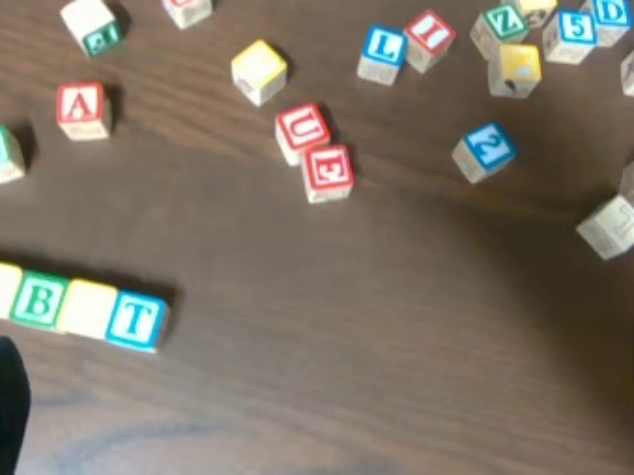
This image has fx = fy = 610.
Input: Would you say the plain yellow-faced wooden cube at (88, 303) is narrower than 77 mm?
A. No B. Yes
Output: B
Input: Pick right or left: which way should the plain yellow-faced wooden cube at (88, 303) move to be centred horizontally in this photo?
A. right B. left
Output: A
